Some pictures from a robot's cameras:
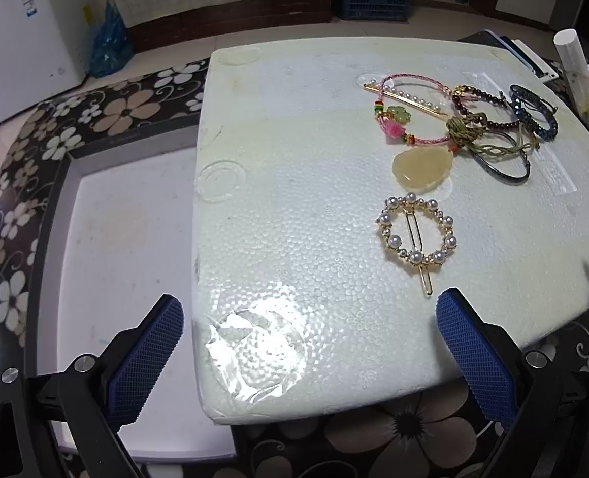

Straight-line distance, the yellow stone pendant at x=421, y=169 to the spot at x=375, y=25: 174.7 cm.
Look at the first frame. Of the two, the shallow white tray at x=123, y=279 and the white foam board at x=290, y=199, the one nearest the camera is the white foam board.
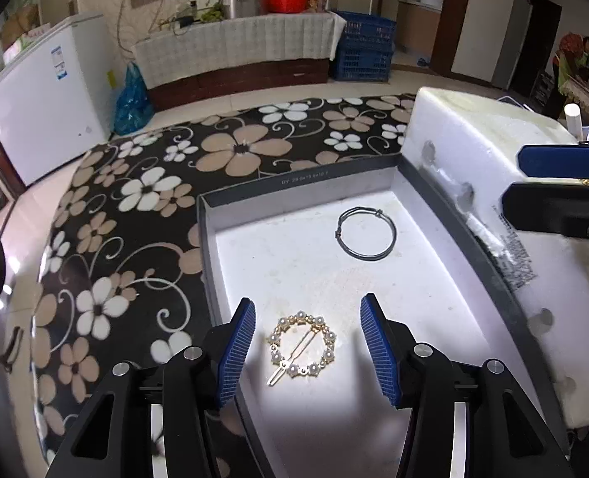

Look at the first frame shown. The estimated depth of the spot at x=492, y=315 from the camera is 12.1 cm.
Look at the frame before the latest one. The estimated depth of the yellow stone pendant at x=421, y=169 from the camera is 15.7 cm.
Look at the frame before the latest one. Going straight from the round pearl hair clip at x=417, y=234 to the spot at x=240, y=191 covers 9.2 cm.
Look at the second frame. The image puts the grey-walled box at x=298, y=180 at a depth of 18.8 cm.
